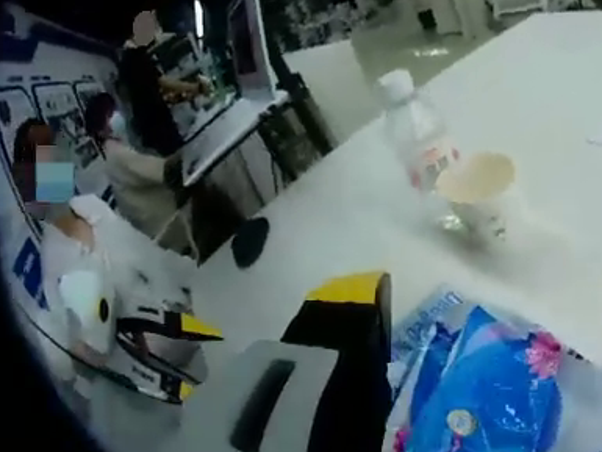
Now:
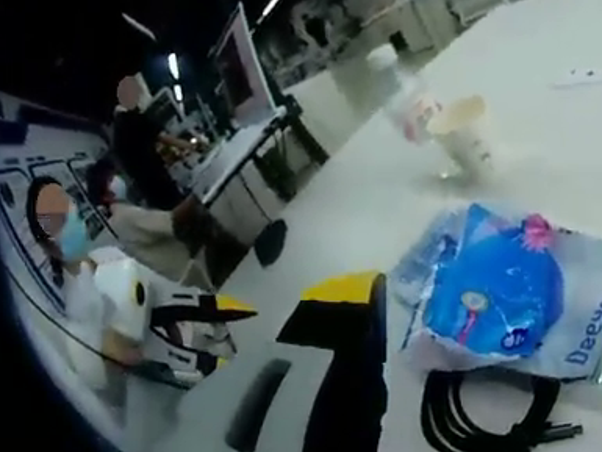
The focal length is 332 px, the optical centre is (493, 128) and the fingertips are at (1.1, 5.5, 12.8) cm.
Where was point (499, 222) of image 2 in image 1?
[502, 330]
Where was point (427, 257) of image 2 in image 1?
[415, 337]
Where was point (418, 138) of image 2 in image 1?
[424, 186]
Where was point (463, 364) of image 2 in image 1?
out of view
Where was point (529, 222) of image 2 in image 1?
[537, 338]
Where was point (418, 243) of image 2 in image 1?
[405, 318]
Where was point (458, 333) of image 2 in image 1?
out of view
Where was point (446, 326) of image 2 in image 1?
out of view
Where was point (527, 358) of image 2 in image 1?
out of view
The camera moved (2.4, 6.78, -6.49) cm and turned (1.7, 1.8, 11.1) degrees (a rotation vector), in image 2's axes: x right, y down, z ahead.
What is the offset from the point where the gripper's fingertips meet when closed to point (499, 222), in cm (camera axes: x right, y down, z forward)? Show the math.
In image 1: (502, 330)
Lens distortion: too large to triangulate
Depth by eye ≈ 26.5 cm
Right of the camera ≈ 0.5 cm
Down from the camera ≈ 7.7 cm
From the fingertips = (right, down, depth) - fingertips = (0.5, 7.7, 26.5) - (1.1, 5.5, 12.8) = (-0.6, 2.2, 13.7) cm
If I closed now, would that point be between the fingertips? no
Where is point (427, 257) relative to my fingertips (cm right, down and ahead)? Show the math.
In image 1: (415, 337)
Lens distortion: too large to triangulate
Depth by eye ≈ 28.5 cm
Right of the camera ≈ -6.1 cm
Down from the camera ≈ 11.8 cm
From the fingertips = (right, down, depth) - fingertips = (-6.1, 11.8, 28.5) - (1.1, 5.5, 12.8) = (-7.2, 6.3, 15.7) cm
If I closed now, would that point be between the fingertips? no
